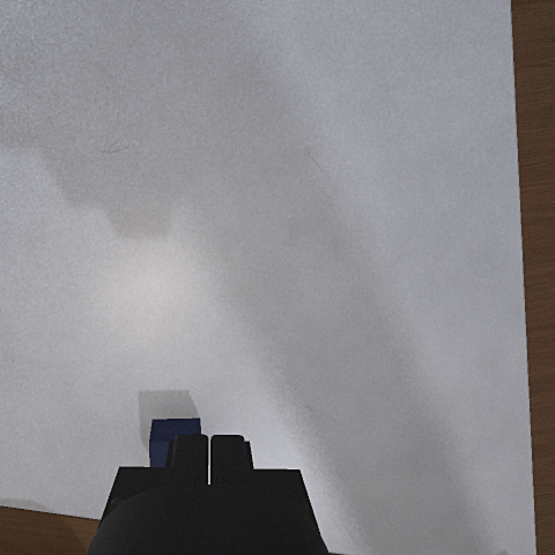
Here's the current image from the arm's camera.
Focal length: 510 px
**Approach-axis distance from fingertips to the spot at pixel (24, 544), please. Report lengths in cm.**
9.6 cm.

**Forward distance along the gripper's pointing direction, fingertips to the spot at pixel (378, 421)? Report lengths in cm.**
10.8 cm.

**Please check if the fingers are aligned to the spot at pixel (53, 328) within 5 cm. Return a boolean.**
False

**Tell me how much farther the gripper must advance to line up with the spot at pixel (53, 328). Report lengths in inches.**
3.9 in.

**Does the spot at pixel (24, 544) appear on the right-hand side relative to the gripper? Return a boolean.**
False

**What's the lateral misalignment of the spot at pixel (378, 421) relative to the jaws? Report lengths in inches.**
3.6 in right.

